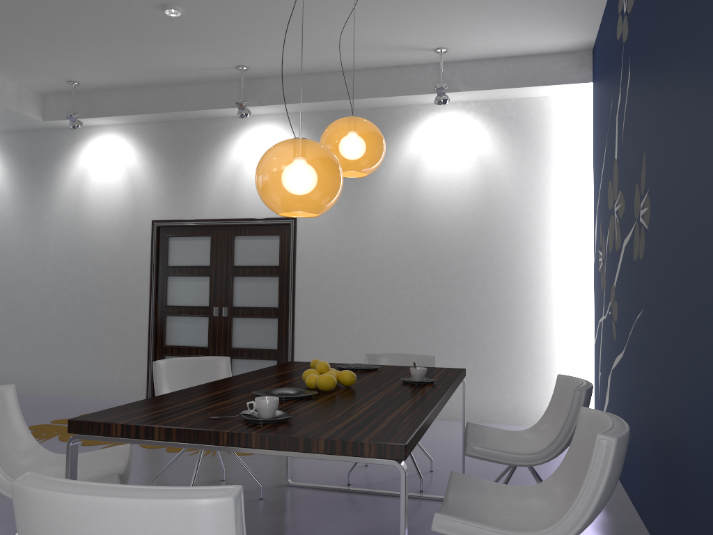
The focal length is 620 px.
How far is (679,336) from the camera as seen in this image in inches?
102

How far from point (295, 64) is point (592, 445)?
16.3 ft

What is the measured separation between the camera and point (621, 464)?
1883 millimetres

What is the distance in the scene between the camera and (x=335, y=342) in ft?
21.2

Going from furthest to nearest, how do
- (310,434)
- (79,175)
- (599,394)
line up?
(79,175)
(599,394)
(310,434)

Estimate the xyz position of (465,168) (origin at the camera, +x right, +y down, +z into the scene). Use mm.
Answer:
(1095, -997, 6205)

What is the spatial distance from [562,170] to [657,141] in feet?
9.91

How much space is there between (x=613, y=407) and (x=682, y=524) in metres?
1.90

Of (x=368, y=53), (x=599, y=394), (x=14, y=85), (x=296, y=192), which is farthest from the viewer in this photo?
(x=14, y=85)

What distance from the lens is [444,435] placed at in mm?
5472

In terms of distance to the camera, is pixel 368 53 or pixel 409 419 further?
pixel 368 53

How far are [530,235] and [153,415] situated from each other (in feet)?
15.2

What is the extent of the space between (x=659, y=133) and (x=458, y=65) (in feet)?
10.9

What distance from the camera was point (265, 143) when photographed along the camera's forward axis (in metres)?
6.77

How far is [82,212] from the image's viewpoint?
732 centimetres

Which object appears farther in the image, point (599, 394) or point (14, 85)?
point (14, 85)

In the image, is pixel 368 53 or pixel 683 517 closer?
pixel 683 517

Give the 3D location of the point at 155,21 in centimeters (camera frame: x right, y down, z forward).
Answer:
(-169, -207, 521)

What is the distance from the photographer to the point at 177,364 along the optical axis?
12.6ft

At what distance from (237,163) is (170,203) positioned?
92cm

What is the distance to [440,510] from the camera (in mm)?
2065

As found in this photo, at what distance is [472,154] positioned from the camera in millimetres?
6194

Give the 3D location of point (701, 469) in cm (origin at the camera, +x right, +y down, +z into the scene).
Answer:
(128, 75, 228)
